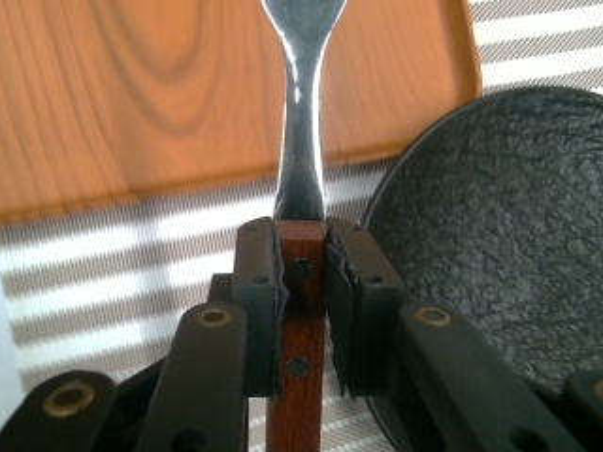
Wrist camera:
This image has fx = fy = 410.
Point (456, 285) is how far from the camera (centimeters)? Just the number. Answer: 21.3
What's the camera depth reading for point (338, 68) (centimeters)? Just the number. Answer: 20.8
What is the direct line distance between point (575, 95) and point (456, 285) (centimeters)? Just the number. Answer: 11.0
